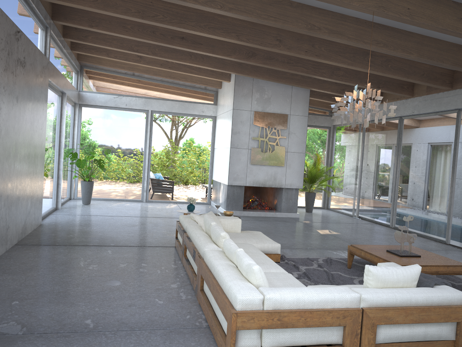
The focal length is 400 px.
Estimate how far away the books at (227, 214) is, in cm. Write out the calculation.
Edge pixels: (217, 213), (233, 214)
True size ≈ 28.4 cm
Size in pixels = √((233 - 217)² + (214 - 213)²) = 16 px
Distance from the camera = focal length × true size / size in pixels = 400 × 28.4 / 16 = 710.0 cm
